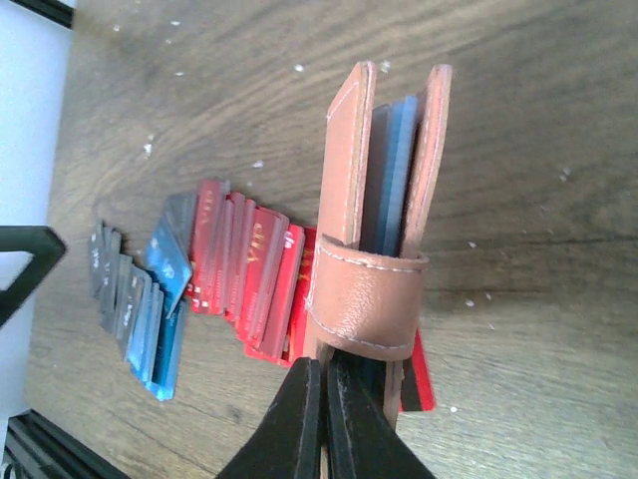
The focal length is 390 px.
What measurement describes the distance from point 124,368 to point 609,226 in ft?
1.381

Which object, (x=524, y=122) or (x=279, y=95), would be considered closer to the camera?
(x=524, y=122)

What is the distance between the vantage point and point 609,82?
15.5 cm

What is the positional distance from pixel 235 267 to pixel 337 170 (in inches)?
7.99

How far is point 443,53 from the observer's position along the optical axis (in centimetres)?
20.5

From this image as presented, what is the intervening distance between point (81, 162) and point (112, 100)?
0.373ft

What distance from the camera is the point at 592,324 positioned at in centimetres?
14.9

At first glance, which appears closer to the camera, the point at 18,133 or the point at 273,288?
the point at 273,288

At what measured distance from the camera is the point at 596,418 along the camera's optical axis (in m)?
0.144

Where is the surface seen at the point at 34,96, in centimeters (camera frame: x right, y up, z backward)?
(-51.5, 26.1, -70.1)

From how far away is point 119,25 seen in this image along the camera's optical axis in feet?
1.767

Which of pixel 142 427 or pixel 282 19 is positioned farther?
pixel 142 427

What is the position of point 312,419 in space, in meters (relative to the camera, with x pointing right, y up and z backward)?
(-0.001, -0.030, -0.065)

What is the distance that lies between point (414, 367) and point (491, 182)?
97 millimetres

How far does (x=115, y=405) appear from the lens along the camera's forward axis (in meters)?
0.399

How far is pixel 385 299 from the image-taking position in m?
0.081

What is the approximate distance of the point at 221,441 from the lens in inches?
11.09
